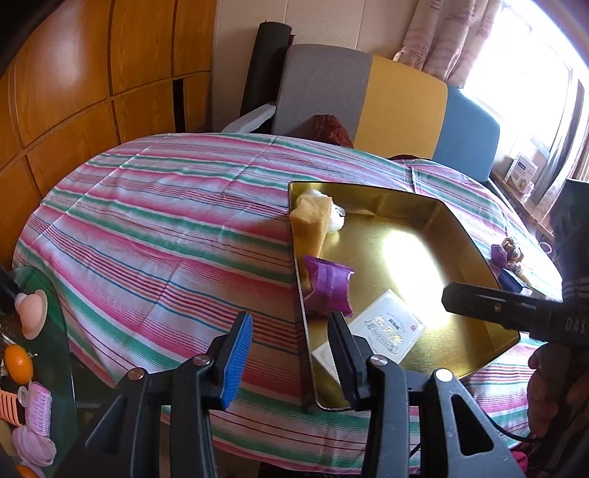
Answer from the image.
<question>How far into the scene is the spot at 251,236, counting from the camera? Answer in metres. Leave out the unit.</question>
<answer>0.289</answer>
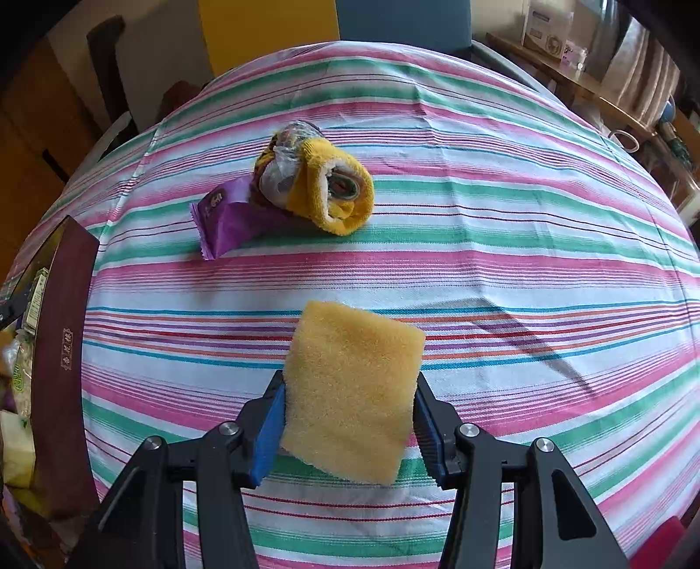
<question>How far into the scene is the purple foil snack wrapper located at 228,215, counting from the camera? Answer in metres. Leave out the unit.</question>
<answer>0.140</answer>
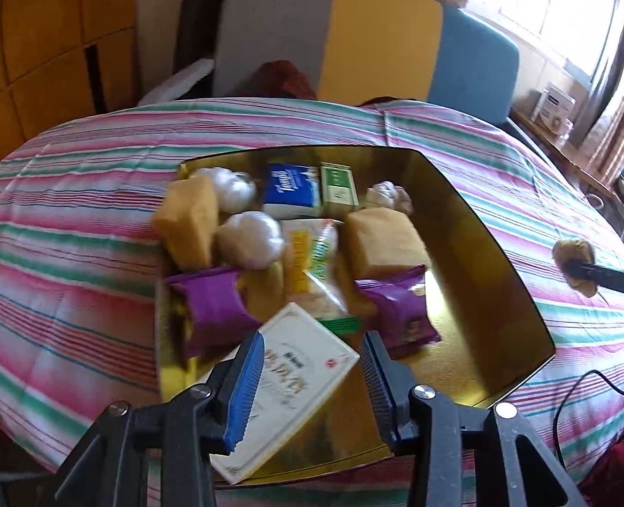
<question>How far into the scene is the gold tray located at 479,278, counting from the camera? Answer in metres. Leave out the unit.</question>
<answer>0.244</answer>
